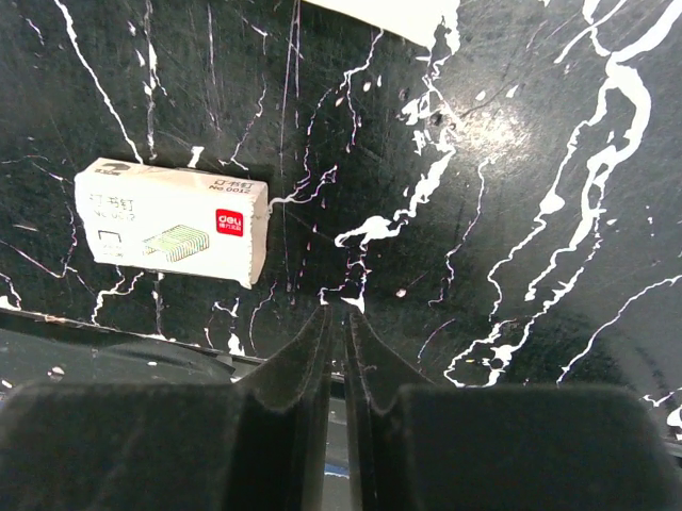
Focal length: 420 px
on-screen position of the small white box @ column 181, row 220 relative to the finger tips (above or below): above
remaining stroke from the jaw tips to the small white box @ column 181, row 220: 0.8 cm
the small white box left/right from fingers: 4.6 cm left
